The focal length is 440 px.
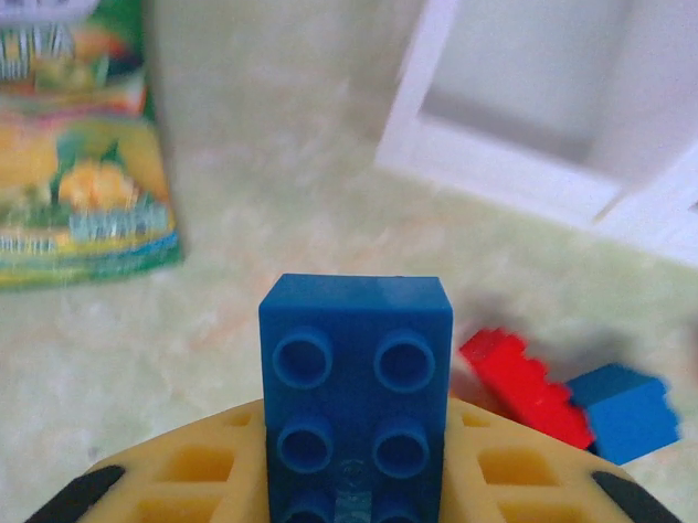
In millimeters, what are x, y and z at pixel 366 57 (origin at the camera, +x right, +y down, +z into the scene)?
(9, -105, 223)

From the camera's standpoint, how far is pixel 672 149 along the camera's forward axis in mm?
170

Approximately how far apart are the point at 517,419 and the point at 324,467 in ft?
0.55

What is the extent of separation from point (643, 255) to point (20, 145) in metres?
0.31

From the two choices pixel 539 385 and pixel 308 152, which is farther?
pixel 308 152

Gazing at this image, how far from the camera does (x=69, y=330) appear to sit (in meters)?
0.21

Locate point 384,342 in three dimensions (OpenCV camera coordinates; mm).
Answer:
(6, 13, 70)

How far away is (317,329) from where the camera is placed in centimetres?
7.1

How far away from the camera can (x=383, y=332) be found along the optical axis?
0.233 ft

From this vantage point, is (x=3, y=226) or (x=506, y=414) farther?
(x=506, y=414)

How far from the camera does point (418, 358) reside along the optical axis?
72 millimetres

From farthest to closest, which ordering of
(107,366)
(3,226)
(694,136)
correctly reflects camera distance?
1. (107,366)
2. (3,226)
3. (694,136)

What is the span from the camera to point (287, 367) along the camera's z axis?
0.236 feet

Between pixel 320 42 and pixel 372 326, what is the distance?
0.642 ft

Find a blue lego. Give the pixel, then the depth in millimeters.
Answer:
[356, 372], 73 millimeters

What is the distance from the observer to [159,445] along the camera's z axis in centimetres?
7.0

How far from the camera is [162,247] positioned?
0.21 metres

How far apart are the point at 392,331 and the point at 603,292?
0.21m
